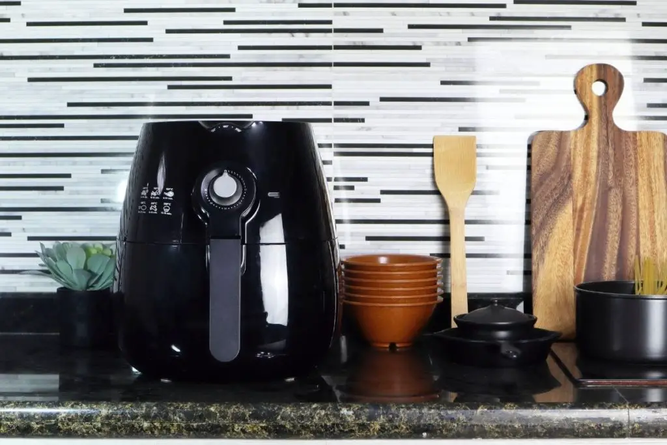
[request] How far is it from the wooden spatula located at <455, 199> over to the black ceramic pot with lid located at <496, 339>, in m? Digits only.
[reply] 0.28
[request] For this image, determine the depth of the black ceramic pot with lid located at <496, 339>. I need it in m. Digits only.
[reply] 1.44
[request] Which is further into the scene, the wooden spatula located at <455, 199> or the black air fryer located at <226, 251>?
[reply] wooden spatula
[request] What is the distance between the camera and the pot lid located at <496, 315>, in m? Digits only.
[reply] 1.46
[request] camera to the brown ceramic bowl located at <391, 322> distance pls
I need it in m. Digits only.
[reply] 1.54
[request] Guess how far the black plastic handle grip located at <225, 298> is from the lens. I need it in m. Digits only.
[reply] 1.31
[request] Camera distance of the point at <362, 6>, in m? Digits only.
[reply] 1.68
